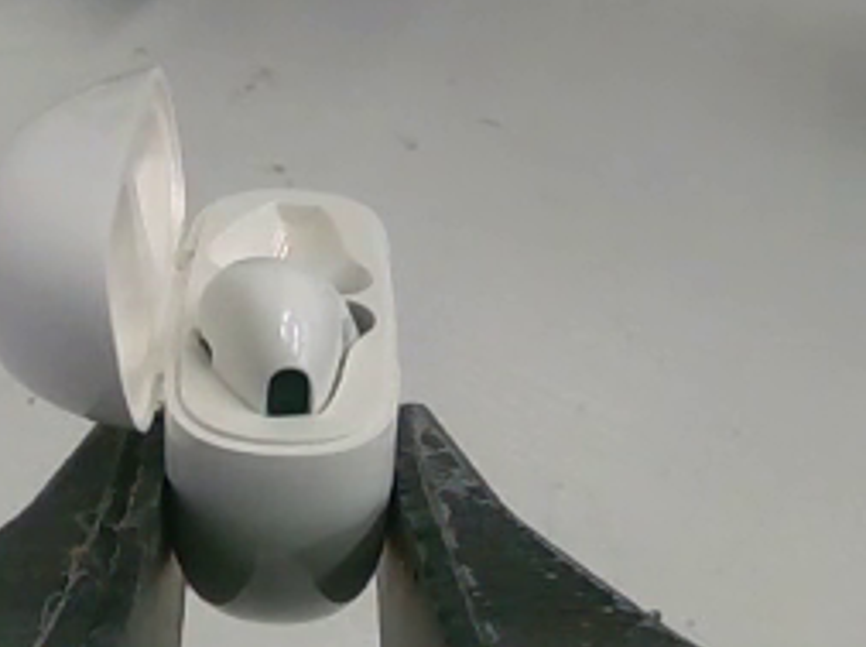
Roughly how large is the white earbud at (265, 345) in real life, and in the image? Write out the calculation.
Real size ~ 1.3 cm
Opposite edges: (227, 385), (326, 285)
Size in the image = sqrt((326 - 227)**2 + (385 - 285)**2) = 141 px
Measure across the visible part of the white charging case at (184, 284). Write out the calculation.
Real size ~ 4.7 cm
Opposite edges: (42, 118), (383, 515)
Size in the image = sqrt((383 - 42)**2 + (515 - 118)**2) = 523 px
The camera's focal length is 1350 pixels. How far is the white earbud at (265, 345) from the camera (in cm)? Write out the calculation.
Depth = focal length * real size / size in the image = 1350 * 1.3 / 141 = 12.4 cm
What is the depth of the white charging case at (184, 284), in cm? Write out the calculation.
Depth = focal length * real size / size in the image = 1350 * 4.7 / 523 = 12.1 cm
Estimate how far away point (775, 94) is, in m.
0.446
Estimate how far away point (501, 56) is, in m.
0.436
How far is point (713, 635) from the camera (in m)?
0.303
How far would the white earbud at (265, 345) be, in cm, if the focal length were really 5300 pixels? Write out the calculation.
Depth = focal length * real size / size in the image = 5300 * 1.3 / 141 = 48.9 cm
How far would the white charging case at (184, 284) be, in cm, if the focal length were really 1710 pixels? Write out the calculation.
Depth = focal length * real size / size in the image = 1710 * 4.7 / 523 = 15.4 cm
